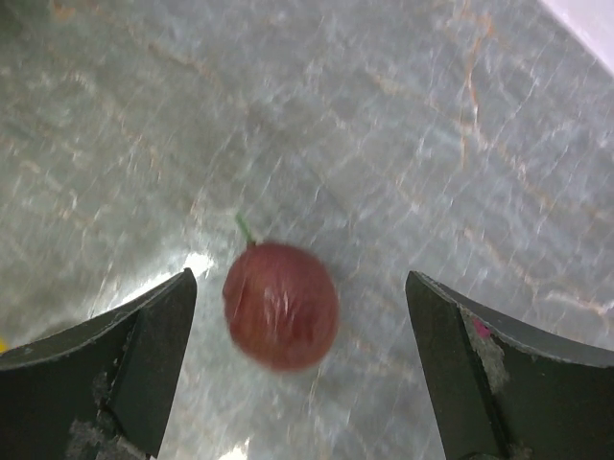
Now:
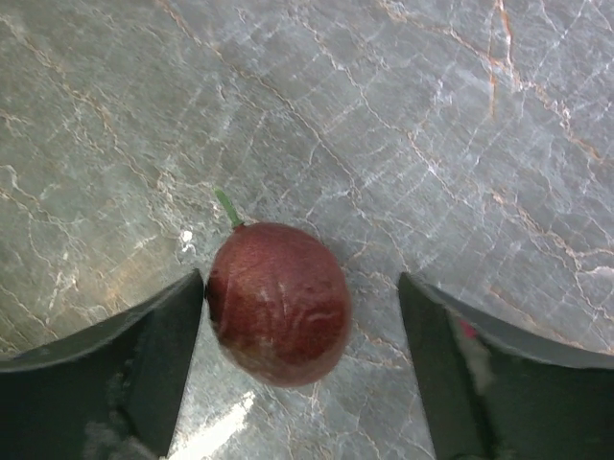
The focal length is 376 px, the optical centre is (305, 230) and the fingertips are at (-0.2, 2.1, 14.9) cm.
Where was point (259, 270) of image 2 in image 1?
[266, 275]
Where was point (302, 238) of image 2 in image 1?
[305, 256]
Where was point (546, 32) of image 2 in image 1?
[504, 106]
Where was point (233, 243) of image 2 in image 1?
[246, 256]
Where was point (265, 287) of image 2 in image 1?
[270, 288]
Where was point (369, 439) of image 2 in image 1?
[357, 436]
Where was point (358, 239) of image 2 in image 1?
[352, 263]
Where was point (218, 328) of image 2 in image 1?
[230, 323]
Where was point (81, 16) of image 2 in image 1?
[140, 80]
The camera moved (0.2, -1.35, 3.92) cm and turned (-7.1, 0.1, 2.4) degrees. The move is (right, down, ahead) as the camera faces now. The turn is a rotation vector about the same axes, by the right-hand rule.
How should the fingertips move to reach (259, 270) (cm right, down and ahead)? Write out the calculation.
In image 1: (266, 275)
Lens distortion: small
With the camera's turn undone = (266, 275) rotated by (7.1, -0.1, -2.4) degrees = (267, 230)
Parallax in y = 230 - 270 = -40 px
Pixels from centre = 230 - 230 = 0 px
Depth = (focal length * move down - pixels from centre * move ahead) / parallax = (376 * (-1.35) - 0 * 3.92) / (-40) = (-507.6 - 0) / (-40) = -507.6 / (-40) = 12.7 cm
Right of the camera = (x - centre x) * depth / focal length = (259 - 305) * 12.7 / 376 = -1.6 cm
Down from the camera = (y - centre y) * depth / focal length = (270 - 230) * 12.7 / 376 = 1.4 cm
Offset = (right, down, depth) - fingertips = (-1.6, 1.4, 12.7) - (-0.2, 2.1, 14.9) = (-1.4, -0.7, -2.2) cm
Between the fingers? no
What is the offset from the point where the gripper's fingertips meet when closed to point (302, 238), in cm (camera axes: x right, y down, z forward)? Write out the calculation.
In image 1: (305, 256)
Lens distortion: small
With the camera's turn undone = (305, 256) rotated by (7.1, -0.1, -2.4) degrees = (304, 209)
Parallax in y = 209 - 238 = -29 px
Pixels from centre = 209 - 230 = -21 px
Depth = (focal length * move down - pixels from centre * move ahead) / parallax = (376 * (-1.35) - (-21) * 3.92) / (-29) = (-507.6 - (-82.32)) / (-29) = -425.28 / (-29) = 14.7 cm
Right of the camera = (x - centre x) * depth / focal length = (302 - 305) * 14.7 / 376 = -0.1 cm
Down from the camera = (y - centre y) * depth / focal length = (238 - 230) * 14.7 / 376 = 0.3 cm
Offset = (right, down, depth) - fingertips = (-0.1, 0.3, 14.7) - (-0.2, 2.1, 14.9) = (0.1, -1.8, -0.2) cm
Between the fingers? maybe
